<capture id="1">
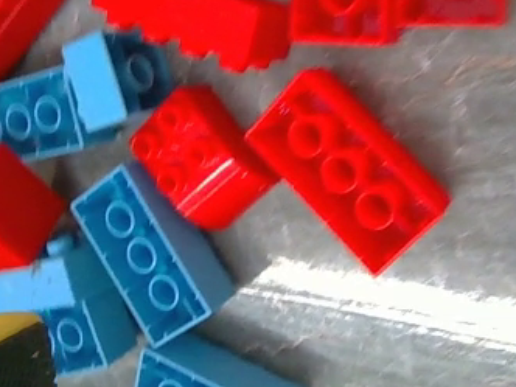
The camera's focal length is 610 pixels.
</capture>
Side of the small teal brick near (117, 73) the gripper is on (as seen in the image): right
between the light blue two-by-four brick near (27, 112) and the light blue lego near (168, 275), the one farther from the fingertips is the light blue two-by-four brick.
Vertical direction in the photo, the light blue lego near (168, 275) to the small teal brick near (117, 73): up.
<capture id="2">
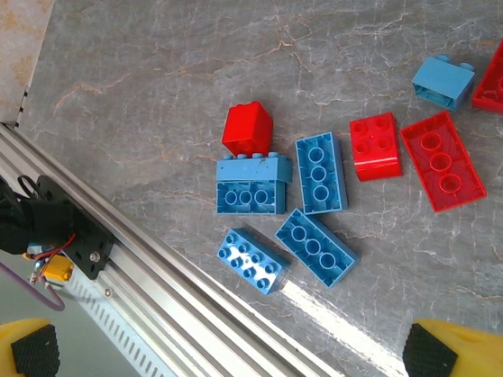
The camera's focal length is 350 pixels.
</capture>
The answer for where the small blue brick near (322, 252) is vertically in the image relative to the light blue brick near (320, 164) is down.
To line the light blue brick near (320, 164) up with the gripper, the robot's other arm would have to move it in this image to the left.
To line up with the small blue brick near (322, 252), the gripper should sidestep right.
